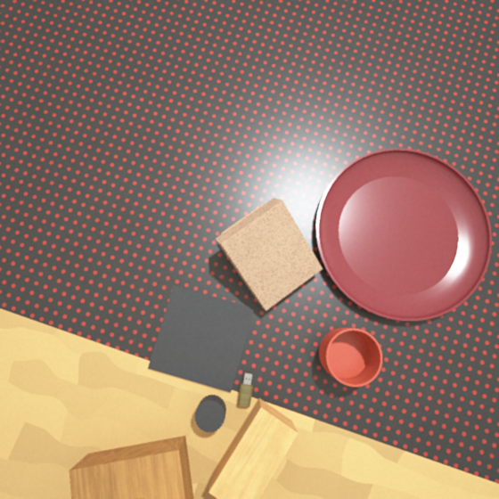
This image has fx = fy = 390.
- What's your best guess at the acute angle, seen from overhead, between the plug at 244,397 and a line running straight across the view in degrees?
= 81
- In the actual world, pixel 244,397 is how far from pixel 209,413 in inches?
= 1.7
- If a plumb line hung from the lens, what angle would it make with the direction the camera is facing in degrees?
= 10
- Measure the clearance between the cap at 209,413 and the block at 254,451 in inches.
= 0.8
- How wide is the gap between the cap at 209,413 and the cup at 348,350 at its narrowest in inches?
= 4.5
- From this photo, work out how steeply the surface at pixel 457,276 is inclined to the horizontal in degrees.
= 18
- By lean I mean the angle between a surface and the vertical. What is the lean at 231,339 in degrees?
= 90
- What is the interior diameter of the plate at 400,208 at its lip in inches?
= 7.8
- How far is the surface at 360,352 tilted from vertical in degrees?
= 90
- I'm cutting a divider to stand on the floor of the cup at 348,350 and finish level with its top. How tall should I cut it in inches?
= 1.5
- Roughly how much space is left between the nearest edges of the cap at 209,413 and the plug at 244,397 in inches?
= 0.5
